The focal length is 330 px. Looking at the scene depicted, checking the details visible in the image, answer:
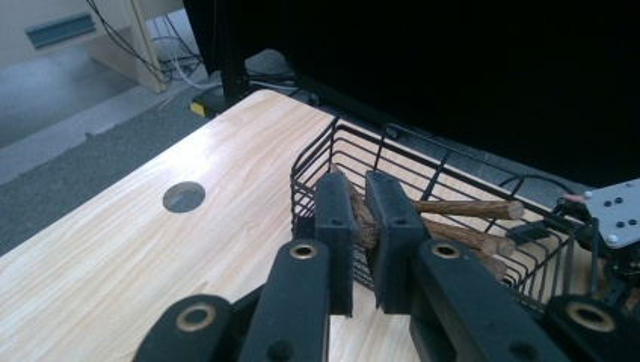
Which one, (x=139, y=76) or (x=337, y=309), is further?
(x=139, y=76)

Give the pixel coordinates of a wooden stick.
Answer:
(361, 220)

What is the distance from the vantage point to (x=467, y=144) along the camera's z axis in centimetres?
120.9

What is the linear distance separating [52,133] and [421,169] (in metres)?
1.52

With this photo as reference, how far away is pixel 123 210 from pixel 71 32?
116.7cm

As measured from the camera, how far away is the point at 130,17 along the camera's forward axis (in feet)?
4.25

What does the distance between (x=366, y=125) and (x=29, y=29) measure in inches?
49.56

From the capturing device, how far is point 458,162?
4.452ft

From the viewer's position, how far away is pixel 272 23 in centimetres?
140.8

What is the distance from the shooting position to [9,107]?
1.42 m

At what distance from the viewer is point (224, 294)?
0.32 metres

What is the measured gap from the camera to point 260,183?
0.42 metres

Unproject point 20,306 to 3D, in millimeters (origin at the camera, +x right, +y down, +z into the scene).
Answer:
(-274, 115, 297)

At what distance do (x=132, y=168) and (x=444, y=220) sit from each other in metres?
1.19

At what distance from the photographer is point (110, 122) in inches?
54.74

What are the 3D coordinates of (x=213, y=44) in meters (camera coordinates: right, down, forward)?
(-0.434, -0.554, 1.321)

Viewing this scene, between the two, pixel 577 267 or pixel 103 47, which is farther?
pixel 103 47

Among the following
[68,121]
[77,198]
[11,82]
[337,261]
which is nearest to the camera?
[337,261]
